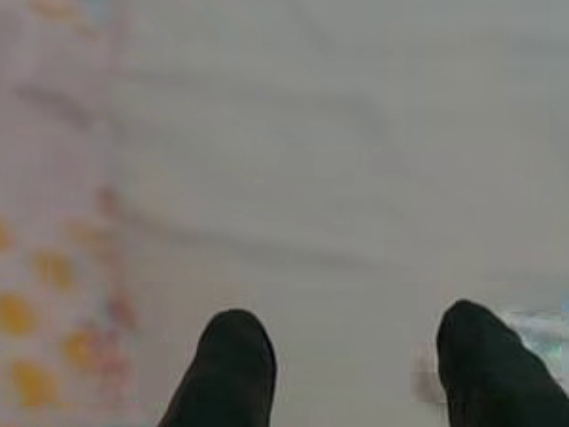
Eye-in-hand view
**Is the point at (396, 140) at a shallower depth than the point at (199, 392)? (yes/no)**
No.

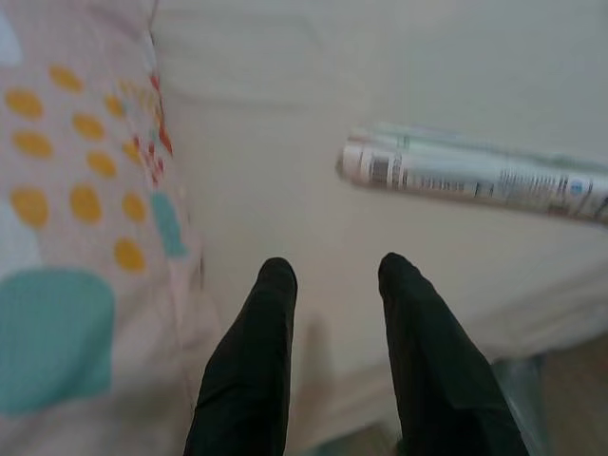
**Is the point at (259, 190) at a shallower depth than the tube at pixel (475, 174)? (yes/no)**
No.

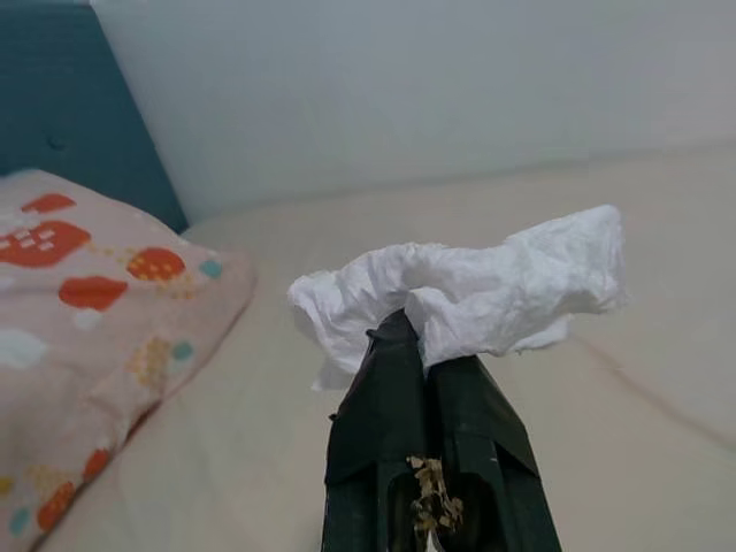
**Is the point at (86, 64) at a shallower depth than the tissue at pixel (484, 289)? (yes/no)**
No.

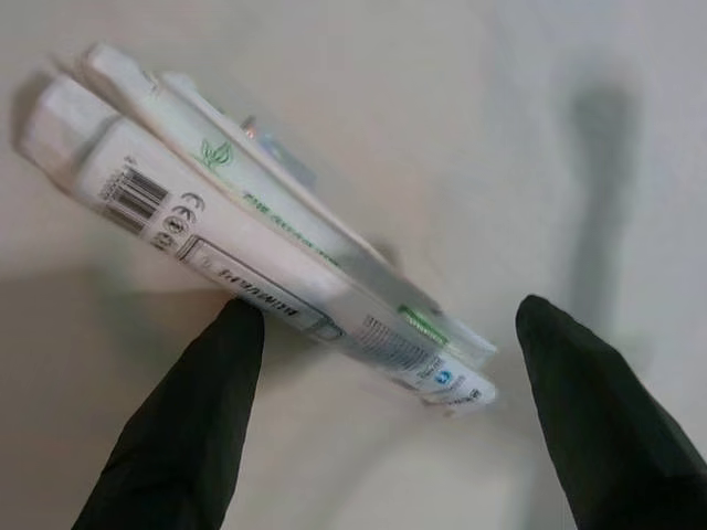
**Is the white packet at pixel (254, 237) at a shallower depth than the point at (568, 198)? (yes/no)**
Yes.

